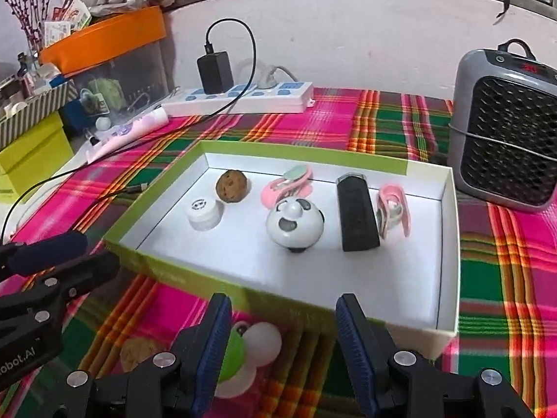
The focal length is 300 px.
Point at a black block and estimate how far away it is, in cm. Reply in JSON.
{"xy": [357, 213], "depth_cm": 20.7}
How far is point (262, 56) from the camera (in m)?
0.528
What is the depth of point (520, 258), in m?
0.177
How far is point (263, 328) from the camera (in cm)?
15.2
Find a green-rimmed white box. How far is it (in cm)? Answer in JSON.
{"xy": [447, 289], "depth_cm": 15.7}
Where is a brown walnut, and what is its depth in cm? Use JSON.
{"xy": [232, 186], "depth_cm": 25.1}
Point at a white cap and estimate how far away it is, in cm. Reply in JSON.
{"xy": [203, 213], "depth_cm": 23.3}
